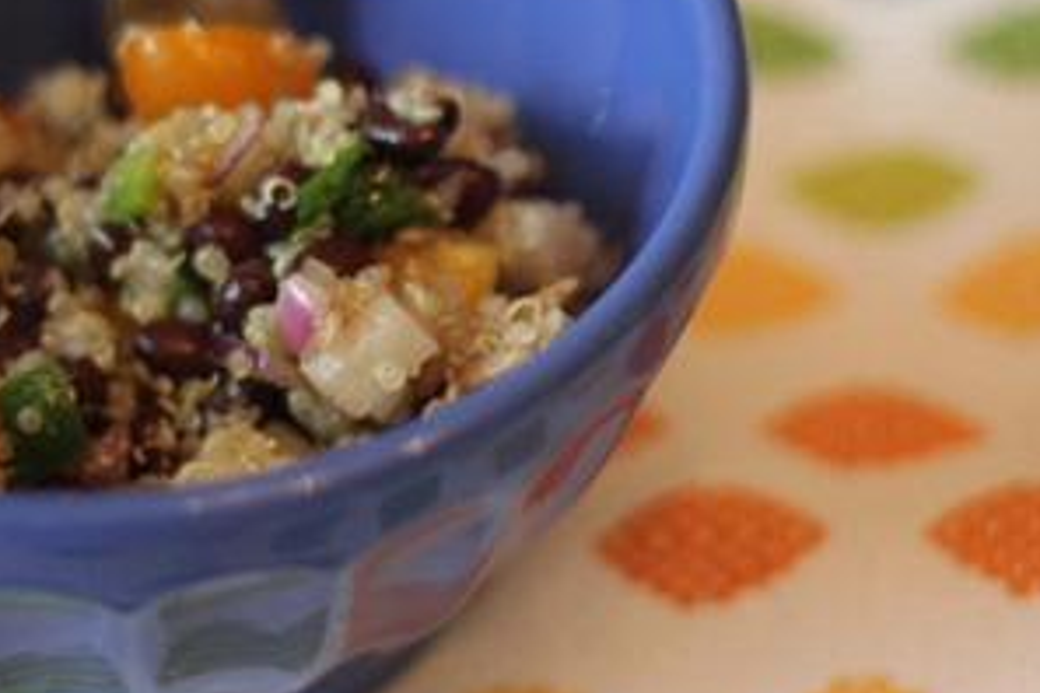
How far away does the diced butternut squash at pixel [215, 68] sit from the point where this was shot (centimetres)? Around 42.4 centimetres
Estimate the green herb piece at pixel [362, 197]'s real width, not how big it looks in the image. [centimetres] Around 1.0 centimetres
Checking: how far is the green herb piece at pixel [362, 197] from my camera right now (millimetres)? Around 398 millimetres
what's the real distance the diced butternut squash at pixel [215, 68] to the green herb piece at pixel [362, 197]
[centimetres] Around 3.5 centimetres
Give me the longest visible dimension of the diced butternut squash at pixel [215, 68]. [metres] Around 0.024 metres
